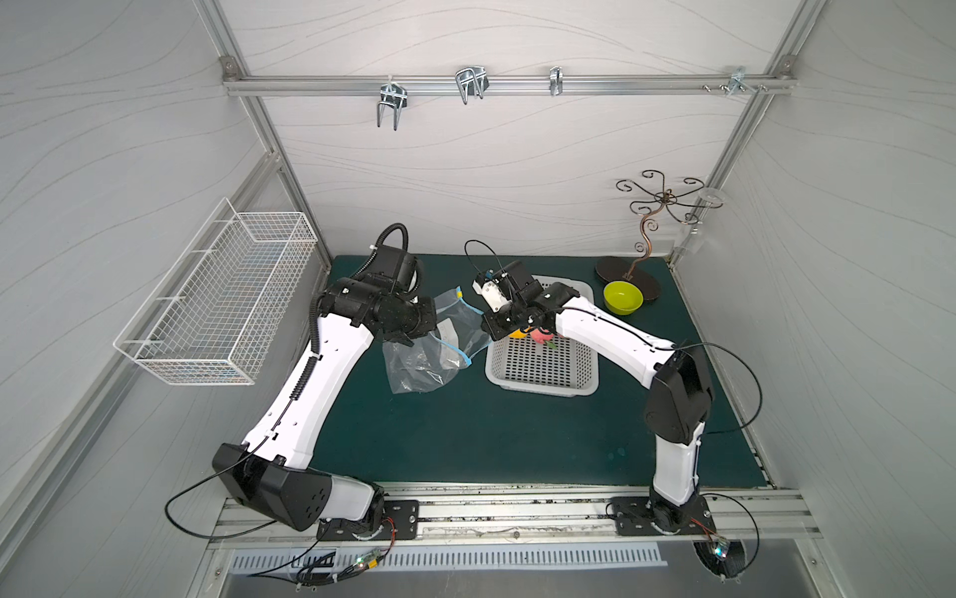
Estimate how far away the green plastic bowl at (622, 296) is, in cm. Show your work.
Real span ~ 11.7 cm
Edge pixels: (608, 282), (636, 310)
Span in pixels = sqrt((636 - 608)**2 + (310 - 282)**2) = 40 px
Focal length ~ 360 px
Distance from the camera = focal length * real span / span in pixels = 360 * 11.7 / 40 = 105.3 cm
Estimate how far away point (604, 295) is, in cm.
107.9
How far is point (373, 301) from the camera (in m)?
0.487
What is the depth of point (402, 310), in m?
0.588
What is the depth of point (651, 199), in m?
0.945
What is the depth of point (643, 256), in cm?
107.7
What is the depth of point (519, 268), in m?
0.677
